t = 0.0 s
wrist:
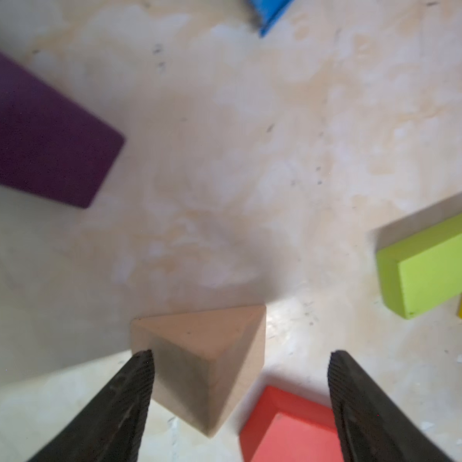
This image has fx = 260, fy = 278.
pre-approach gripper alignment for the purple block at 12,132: left by 5.9 centimetres, up by 7.7 centimetres
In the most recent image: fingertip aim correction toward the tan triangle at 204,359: left by 1.1 centimetres, up by 1.5 centimetres
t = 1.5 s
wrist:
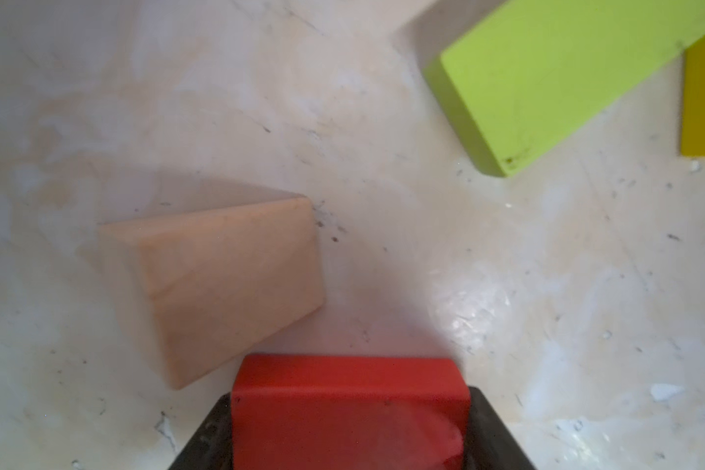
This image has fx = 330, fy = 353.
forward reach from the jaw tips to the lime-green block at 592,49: 1.4 centimetres
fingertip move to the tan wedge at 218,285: left by 2.6 centimetres, up by 4.6 centimetres, back by 0.6 centimetres
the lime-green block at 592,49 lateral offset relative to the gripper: right by 5.2 centimetres
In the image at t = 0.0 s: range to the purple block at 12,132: 6.7 centimetres
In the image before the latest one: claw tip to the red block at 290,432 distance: 4.9 centimetres
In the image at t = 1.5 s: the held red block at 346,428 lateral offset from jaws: right by 0.1 centimetres
